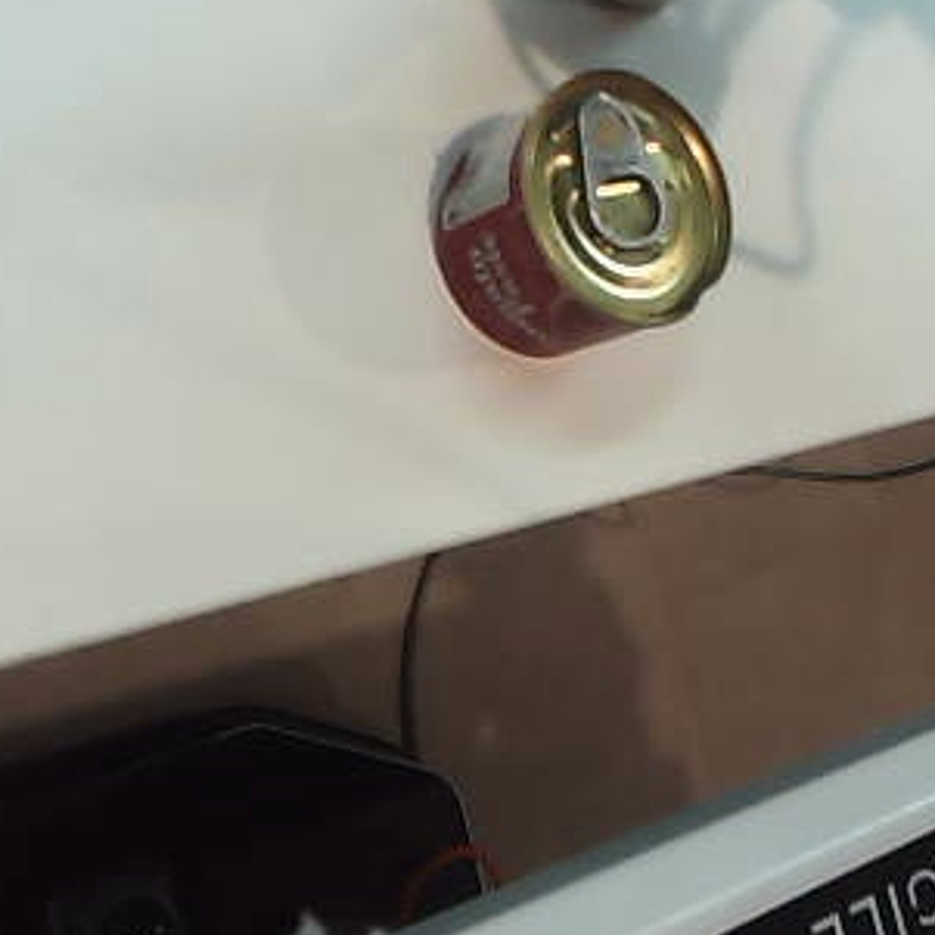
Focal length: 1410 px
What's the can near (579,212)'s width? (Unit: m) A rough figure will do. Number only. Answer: 0.06
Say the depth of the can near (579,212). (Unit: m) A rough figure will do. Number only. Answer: 0.28
